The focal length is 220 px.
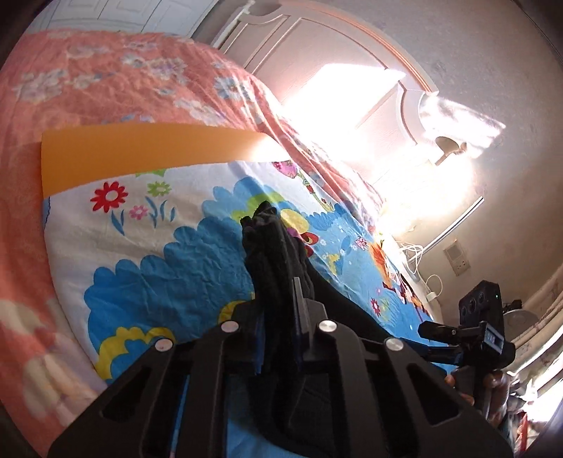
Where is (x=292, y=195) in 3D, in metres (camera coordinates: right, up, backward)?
(0.027, 0.079, -0.462)

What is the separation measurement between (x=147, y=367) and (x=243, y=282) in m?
0.191

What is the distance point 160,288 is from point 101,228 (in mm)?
85

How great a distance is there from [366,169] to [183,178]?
81.8 cm

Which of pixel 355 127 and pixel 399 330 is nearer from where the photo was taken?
pixel 399 330

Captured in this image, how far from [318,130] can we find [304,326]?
100.1 centimetres

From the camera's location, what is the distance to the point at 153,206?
0.213 meters

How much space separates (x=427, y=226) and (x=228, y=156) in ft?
2.921

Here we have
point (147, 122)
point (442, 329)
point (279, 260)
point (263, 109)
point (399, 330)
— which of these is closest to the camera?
point (279, 260)

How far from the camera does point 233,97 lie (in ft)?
2.014

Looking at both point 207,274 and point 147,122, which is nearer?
point 207,274

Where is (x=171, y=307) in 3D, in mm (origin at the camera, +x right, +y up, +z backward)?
(-99, -68, -171)

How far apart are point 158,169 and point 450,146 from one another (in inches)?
40.14

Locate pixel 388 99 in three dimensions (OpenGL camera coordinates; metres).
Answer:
(0.469, 0.575, -0.726)

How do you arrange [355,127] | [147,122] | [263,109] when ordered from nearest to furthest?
[147,122]
[263,109]
[355,127]

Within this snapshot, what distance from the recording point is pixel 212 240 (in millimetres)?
249

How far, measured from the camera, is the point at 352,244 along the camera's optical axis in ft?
1.603

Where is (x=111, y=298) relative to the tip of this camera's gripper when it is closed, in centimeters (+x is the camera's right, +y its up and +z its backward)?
(-14.2, -2.0, -0.5)

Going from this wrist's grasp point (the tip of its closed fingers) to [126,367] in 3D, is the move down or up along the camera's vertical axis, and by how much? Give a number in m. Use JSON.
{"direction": "down", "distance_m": 0.068}

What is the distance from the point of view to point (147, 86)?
0.395 metres

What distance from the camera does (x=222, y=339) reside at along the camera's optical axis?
0.069 metres

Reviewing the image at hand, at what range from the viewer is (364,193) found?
0.728m

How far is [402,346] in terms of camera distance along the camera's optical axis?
0.063m

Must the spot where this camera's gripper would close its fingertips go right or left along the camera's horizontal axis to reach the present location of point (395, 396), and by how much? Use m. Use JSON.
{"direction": "right", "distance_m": 0.035}

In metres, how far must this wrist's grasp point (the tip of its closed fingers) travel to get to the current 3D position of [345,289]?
0.246

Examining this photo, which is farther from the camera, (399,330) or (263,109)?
(263,109)

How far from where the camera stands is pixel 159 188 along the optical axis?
231 mm
